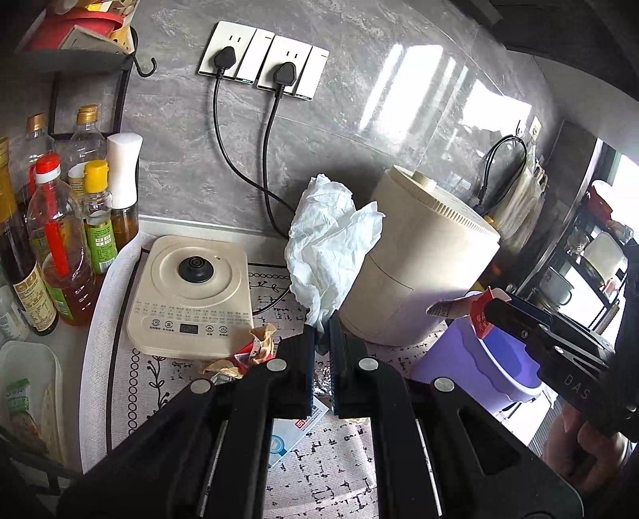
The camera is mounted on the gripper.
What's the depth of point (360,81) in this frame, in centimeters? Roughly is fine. Around 32cm
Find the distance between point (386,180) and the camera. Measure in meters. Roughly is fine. Around 0.35m
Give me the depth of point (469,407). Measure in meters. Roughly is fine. Around 0.05m
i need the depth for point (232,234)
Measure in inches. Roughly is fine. Around 17in
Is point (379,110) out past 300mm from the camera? Yes
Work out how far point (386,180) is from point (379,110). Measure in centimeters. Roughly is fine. Around 14cm
